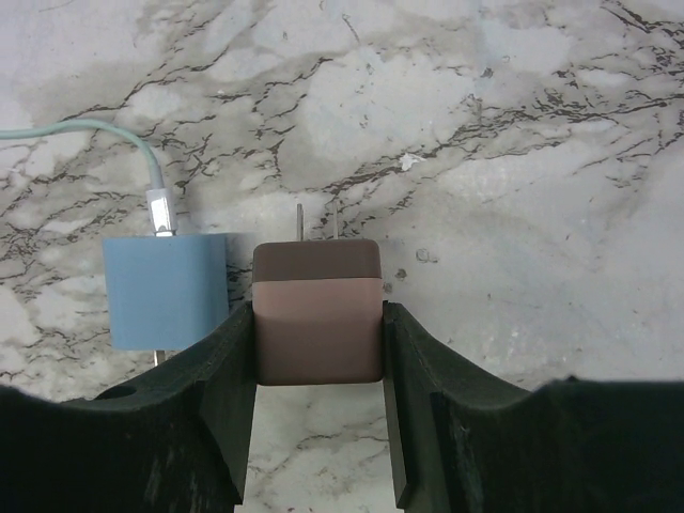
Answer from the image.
3D dist the point at column 624, row 282 to the brown plug seen at column 317, row 310	12.4 centimetres
the brown plug seen at column 317, row 310 depth from viewpoint	12.8 centimetres
line length the point at column 185, row 431 to the point at column 40, row 179	16.1 centimetres
